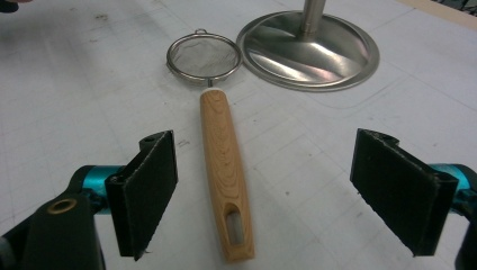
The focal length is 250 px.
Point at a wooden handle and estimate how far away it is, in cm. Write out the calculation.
Position in the image: (227, 186)
Endpoints: (209, 177), (242, 172)
Size in the image = √((242 − 209)² + (177 − 172)²) = 33 px
Actual size ≈ 2.1 cm
Depth = focal length × actual size ÷ size in the image = 250 × 2.1 ÷ 33 = 15.9 cm
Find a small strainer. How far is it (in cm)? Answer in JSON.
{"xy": [204, 55], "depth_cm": 25.5}
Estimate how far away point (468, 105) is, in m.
0.206
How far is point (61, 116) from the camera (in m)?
0.205
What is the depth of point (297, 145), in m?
0.183
